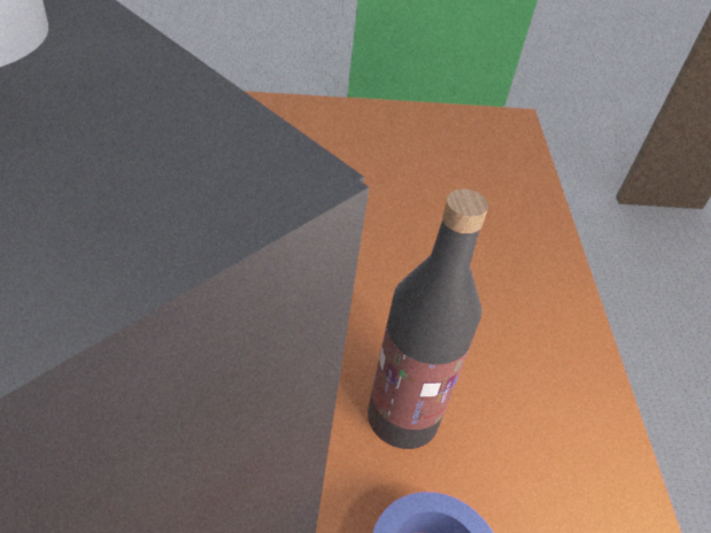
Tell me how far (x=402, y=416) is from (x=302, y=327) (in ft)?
1.253

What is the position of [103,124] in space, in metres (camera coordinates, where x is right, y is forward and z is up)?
(-0.105, 0.270, 0.059)

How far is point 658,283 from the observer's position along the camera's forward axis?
214.8 centimetres

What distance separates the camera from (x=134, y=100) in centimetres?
28.4

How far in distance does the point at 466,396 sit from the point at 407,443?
99mm

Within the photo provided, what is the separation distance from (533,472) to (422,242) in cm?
33.1

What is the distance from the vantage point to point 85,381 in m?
0.202

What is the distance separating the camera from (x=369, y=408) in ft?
2.293

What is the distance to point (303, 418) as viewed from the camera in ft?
1.150

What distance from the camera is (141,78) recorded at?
11.66 inches

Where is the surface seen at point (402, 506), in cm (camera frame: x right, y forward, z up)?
(4.1, 59.6, -21.2)

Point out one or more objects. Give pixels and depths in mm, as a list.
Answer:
- bottle (429, 331): 552 mm

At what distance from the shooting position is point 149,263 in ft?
0.722

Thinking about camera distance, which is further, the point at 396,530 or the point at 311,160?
the point at 396,530

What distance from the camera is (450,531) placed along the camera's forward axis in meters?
0.613

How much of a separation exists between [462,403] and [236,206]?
1.779 ft
